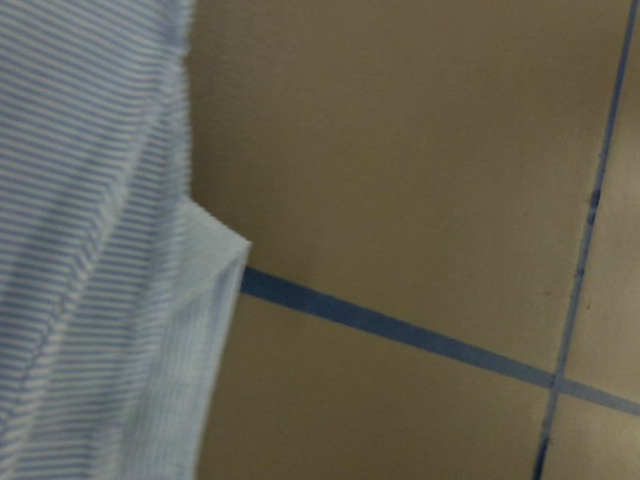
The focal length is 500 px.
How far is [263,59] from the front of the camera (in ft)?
0.62

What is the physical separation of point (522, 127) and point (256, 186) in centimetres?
18.3

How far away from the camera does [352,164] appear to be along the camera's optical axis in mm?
217

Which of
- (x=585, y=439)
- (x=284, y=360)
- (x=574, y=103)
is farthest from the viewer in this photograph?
(x=585, y=439)

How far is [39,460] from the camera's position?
0.14m

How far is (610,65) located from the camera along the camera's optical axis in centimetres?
36.1

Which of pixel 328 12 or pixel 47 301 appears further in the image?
pixel 328 12

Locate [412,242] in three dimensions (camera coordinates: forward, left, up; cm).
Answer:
(24.1, -4.4, -0.1)

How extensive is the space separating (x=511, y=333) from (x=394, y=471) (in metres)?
0.11

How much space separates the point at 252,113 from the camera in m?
0.19

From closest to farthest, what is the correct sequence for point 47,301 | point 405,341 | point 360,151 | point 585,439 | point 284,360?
1. point 47,301
2. point 284,360
3. point 360,151
4. point 405,341
5. point 585,439

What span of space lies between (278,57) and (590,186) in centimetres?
25.8

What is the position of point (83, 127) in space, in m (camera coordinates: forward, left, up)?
(0.147, 0.069, 0.033)

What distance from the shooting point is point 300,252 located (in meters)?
0.20

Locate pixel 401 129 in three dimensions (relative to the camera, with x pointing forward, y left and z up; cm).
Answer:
(23.5, -3.8, 5.2)

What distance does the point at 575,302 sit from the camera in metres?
0.34

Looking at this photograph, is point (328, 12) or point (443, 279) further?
point (443, 279)

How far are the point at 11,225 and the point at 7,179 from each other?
1.2cm

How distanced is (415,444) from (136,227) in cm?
17.2

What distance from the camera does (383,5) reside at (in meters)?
0.23

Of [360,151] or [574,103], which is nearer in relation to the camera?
[360,151]

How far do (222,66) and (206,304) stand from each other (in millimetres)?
84

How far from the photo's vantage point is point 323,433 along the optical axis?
21.2cm
